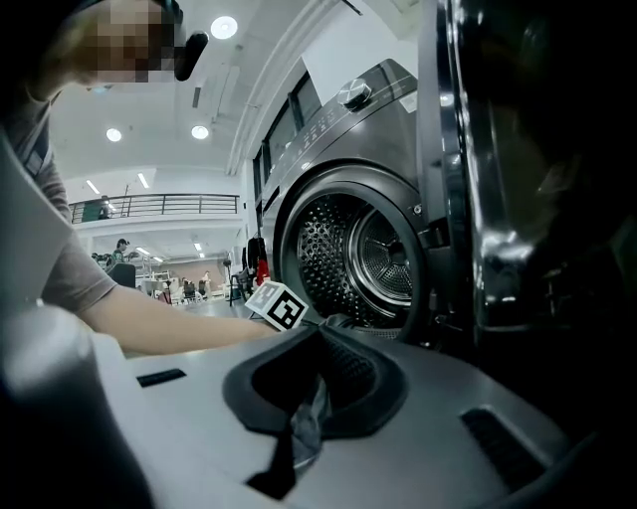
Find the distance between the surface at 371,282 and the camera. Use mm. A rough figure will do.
740 millimetres
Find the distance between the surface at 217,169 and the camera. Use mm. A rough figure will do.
4586 millimetres
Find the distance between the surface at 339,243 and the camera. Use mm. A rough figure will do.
763 millimetres
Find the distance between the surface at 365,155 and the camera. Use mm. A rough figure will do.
198 millimetres
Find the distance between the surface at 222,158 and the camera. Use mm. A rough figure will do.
4276 millimetres
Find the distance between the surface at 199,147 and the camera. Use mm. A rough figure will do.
3437 millimetres
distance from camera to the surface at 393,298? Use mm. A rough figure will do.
648 millimetres
